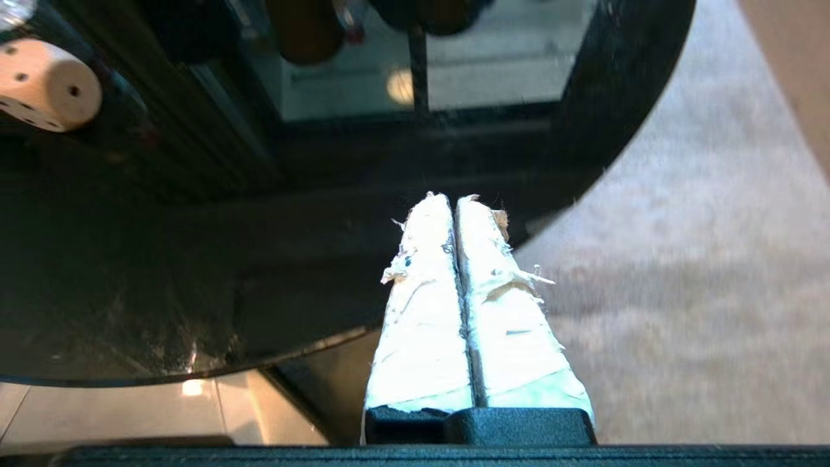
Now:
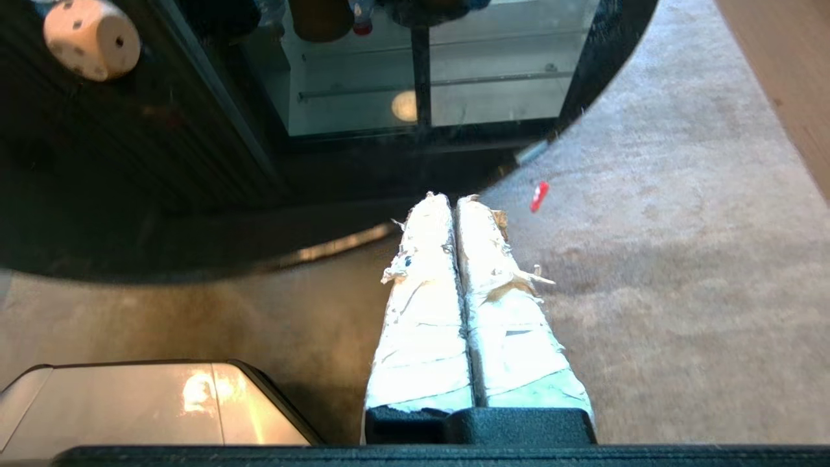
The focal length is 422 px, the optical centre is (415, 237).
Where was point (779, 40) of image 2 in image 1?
[799, 35]
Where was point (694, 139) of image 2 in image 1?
[707, 147]
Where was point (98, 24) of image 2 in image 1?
[47, 75]
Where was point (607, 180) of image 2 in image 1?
[615, 192]
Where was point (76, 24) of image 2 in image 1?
[20, 77]
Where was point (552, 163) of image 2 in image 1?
hidden
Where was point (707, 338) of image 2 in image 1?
[717, 362]
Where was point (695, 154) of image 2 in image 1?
[708, 163]
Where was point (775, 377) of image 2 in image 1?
[787, 404]
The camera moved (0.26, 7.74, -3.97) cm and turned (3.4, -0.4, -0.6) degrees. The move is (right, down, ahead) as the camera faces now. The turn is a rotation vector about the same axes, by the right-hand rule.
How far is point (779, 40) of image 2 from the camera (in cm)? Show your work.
Same point in image 1: (799, 35)
Lens distortion: small
With the camera's turn undone = (799, 35) rotated by (-3.4, 0.4, 0.6) degrees = (796, 68)
Parallax in y = 68 − 40 = 28 px
Pixels from centre = 68 − 237 = -169 px
Depth = (focal length × move down − pixels from centre × move ahead) / parallax = (422 × 7.74 − (-169) × (-3.97)) / 28 = (3266.28 − 670.93) / 28 = 2595.35 / 28 = 92.7 cm
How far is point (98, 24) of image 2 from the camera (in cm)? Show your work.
Same point in image 1: (47, 75)
Lens distortion: small
With the camera's turn undone = (47, 75) rotated by (-3.4, 0.4, 0.6) degrees = (61, 100)
Parallax in y = 100 − 24 = 76 px
Pixels from centre = 100 − 237 = -137 px
Depth = (focal length × move down − pixels from centre × move ahead) / parallax = (422 × 7.74 − (-137) × (-3.97)) / 76 = (3266.28 − 543.89) / 76 = 2722.39 / 76 = 35.8 cm
